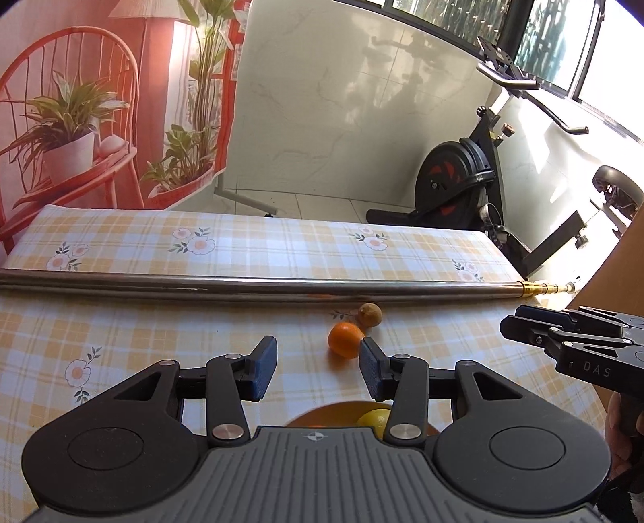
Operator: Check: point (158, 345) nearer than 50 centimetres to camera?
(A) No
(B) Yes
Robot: (B) Yes
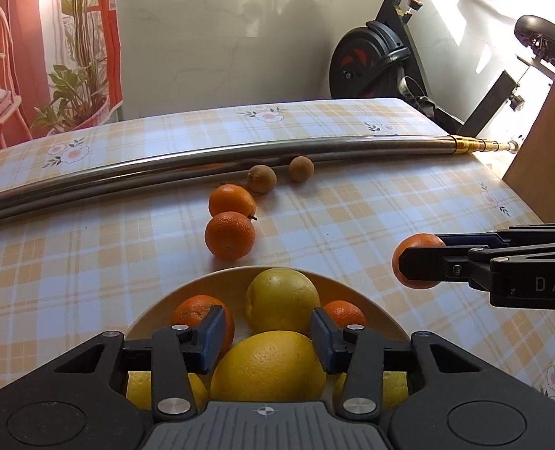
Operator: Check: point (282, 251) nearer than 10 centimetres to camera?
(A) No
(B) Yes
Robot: (A) No
